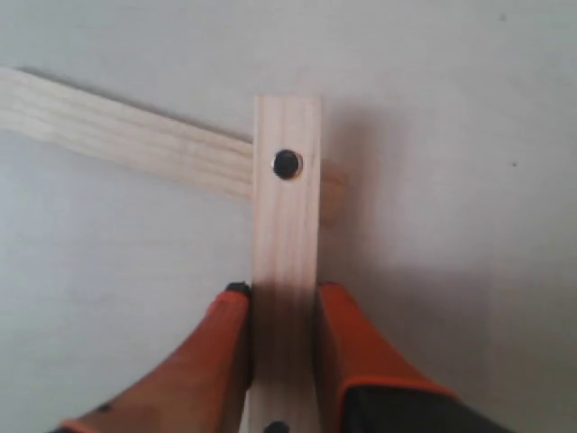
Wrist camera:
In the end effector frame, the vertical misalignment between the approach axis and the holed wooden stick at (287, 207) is 0.033 m up.
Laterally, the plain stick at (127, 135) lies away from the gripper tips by 0.046 m left.
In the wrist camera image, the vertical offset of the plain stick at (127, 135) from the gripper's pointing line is 0.043 m up.
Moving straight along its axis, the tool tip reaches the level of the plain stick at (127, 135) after 0.027 m.
